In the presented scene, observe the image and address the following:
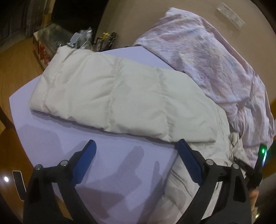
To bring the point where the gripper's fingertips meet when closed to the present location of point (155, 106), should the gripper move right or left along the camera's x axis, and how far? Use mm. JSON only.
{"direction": "right", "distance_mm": 32}

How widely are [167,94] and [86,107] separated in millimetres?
153

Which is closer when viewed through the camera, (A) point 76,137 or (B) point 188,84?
(A) point 76,137

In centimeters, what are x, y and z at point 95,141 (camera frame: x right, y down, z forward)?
(-5.5, 3.8, 13.0)

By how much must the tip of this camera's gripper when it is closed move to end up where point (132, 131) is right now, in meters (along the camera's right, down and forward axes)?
(-0.007, -0.008, 0.016)

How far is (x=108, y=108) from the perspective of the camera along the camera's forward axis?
5.71 inches

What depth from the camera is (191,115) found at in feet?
0.619

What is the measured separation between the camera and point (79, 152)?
3.23 inches

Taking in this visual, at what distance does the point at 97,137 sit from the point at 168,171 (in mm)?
124

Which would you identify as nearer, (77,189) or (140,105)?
(77,189)

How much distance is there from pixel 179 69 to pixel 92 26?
25.55 inches

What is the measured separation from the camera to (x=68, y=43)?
499 millimetres

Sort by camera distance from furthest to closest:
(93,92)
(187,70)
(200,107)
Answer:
(187,70)
(200,107)
(93,92)

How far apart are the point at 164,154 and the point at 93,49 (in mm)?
834

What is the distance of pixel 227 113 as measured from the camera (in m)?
0.367

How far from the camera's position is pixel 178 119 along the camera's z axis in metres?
0.181

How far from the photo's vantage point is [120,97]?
0.527 feet

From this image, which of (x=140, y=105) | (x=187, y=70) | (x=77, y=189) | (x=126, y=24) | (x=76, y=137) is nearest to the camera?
(x=77, y=189)

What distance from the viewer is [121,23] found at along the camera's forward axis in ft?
1.839

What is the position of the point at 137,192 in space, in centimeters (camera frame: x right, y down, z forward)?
(0.0, 10.9, 11.5)

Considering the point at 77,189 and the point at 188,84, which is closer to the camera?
the point at 77,189

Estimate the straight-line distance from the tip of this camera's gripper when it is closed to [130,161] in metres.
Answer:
0.036

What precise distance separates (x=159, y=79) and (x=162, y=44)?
0.246m

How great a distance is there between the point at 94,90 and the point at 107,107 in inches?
1.25

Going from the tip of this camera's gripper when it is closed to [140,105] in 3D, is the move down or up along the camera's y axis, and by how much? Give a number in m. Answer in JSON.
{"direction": "up", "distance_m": 0.046}

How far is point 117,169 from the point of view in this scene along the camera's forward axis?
0.404 ft

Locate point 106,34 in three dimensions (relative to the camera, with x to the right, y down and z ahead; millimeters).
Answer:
(-229, -570, 588)
